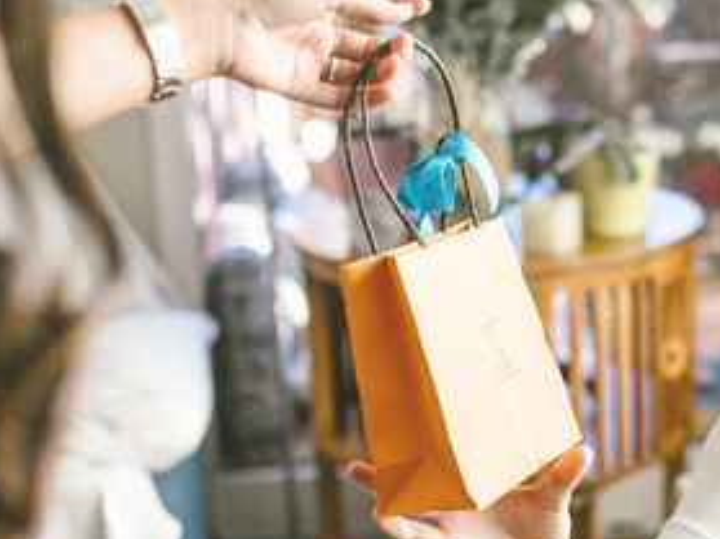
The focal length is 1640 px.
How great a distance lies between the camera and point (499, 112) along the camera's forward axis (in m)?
2.79

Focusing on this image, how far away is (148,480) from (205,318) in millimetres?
572

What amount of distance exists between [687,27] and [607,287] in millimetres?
1053

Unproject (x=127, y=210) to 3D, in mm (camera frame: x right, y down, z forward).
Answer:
(-468, -119, 3391)

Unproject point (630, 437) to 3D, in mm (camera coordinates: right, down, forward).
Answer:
(463, 287, 2768)

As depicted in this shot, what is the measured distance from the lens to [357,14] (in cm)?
123

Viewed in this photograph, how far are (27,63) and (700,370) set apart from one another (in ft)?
9.99

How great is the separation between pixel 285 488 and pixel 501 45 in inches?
44.6

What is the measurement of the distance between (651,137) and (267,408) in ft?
3.35

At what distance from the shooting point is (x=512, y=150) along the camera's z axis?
3.10 metres

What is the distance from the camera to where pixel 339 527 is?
3068 mm

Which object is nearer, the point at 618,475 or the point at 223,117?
the point at 618,475

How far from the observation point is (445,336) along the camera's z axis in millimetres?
1077

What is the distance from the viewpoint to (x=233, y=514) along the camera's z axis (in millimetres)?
3590

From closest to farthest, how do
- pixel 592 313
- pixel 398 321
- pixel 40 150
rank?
pixel 40 150, pixel 398 321, pixel 592 313

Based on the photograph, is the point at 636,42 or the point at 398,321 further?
the point at 636,42

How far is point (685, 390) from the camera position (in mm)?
2848

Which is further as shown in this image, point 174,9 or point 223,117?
point 223,117

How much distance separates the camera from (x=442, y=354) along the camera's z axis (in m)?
1.07

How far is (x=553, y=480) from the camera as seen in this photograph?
120 cm

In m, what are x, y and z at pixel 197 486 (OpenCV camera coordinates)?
(-0.33, 0.44, 3.35)

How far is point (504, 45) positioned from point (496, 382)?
1678 mm

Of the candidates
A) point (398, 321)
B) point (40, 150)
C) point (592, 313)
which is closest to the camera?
point (40, 150)
